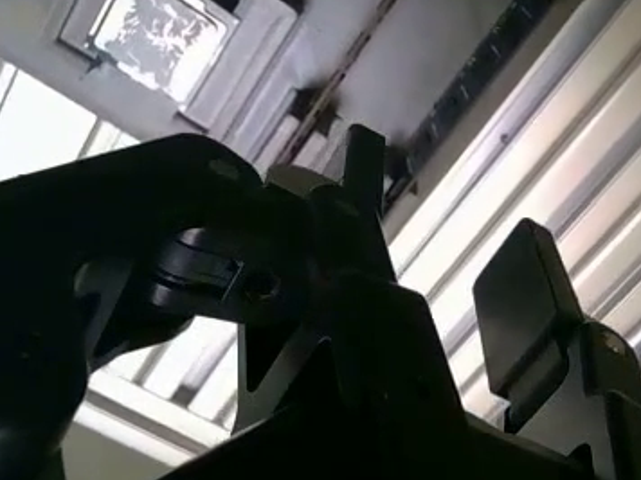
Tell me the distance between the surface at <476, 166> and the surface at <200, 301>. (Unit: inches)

7.0

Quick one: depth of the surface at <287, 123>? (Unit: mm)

233

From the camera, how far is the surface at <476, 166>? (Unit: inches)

10.2

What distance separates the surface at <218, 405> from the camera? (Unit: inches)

12.9

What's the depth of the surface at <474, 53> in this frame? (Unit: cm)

23.1

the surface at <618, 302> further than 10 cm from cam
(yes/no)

Yes.

